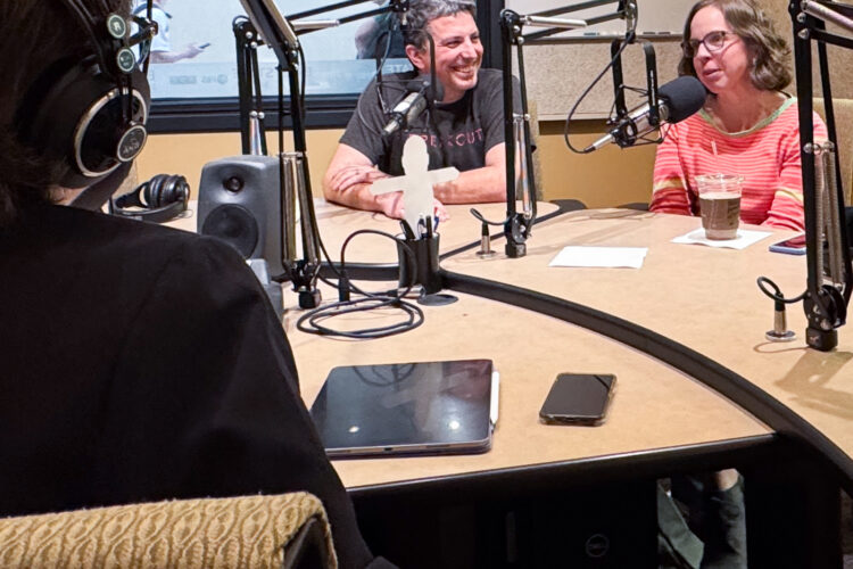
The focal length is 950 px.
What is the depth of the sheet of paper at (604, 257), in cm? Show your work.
Opposite edges: (554, 256), (644, 258)
Physical size across the line of sight: about 17.5 cm
Size in the image = sqrt((644 - 554)^2 + (258 - 256)^2) = 90 px
Distance from the camera = focal length * physical size / size in the image = 950 * 17.5 / 90 = 184.7 cm
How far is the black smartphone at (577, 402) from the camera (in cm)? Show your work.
Opposite edges: (544, 399), (611, 399)
Physical size across the line of sight: about 7.9 cm
Size in the image = 611 - 544 = 67 px
Distance from the camera = focal length * physical size / size in the image = 950 * 7.9 / 67 = 112.0 cm
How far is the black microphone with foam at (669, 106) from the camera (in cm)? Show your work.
Opposite edges: (588, 153), (702, 84)
Physical size across the line of sight: about 25.8 cm
Size in the image = sqrt((702 - 588)^2 + (153 - 84)^2) = 133 px
Distance from the camera = focal length * physical size / size in the image = 950 * 25.8 / 133 = 184.3 cm
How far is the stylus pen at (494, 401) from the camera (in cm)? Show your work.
Opposite edges: (496, 370), (494, 427)
Physical size across the line of sight: about 6.7 cm
Size in the image = sqrt((496 - 494)^2 + (427 - 370)^2) = 57 px
Distance from the camera = focal length * physical size / size in the image = 950 * 6.7 / 57 = 111.7 cm
